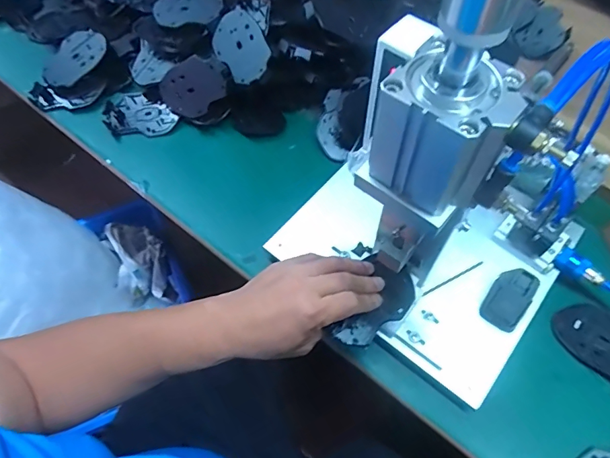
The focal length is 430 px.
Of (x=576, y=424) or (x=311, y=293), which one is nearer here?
(x=311, y=293)

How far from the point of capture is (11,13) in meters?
0.76

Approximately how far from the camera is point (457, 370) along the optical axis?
458 millimetres

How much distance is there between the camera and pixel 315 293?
16.01 inches

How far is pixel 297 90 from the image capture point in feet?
2.21

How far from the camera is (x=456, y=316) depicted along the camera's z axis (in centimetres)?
48.9

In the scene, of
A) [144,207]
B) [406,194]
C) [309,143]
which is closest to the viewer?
[406,194]

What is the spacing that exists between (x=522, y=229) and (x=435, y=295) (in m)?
0.12

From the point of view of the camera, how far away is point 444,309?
19.36 inches

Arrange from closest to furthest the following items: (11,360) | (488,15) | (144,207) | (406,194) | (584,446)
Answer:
(488,15) < (406,194) < (11,360) < (584,446) < (144,207)

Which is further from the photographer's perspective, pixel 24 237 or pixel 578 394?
pixel 24 237

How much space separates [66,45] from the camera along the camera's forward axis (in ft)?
2.37

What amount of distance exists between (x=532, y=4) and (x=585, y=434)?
69.5 cm

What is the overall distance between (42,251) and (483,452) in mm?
789

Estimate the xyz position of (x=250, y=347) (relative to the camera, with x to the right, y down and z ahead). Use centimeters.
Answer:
(-5.1, 11.2, 40.9)

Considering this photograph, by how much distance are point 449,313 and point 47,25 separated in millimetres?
792

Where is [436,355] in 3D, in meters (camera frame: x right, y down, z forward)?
(0.144, 0.138, 0.466)

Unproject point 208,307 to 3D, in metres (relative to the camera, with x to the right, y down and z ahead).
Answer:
(-0.095, 0.077, 0.428)

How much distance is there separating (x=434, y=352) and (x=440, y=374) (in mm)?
24

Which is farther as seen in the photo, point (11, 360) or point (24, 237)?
point (24, 237)

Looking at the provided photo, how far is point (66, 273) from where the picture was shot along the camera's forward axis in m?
0.83

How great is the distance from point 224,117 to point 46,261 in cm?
44.4

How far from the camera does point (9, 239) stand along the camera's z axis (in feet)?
2.48
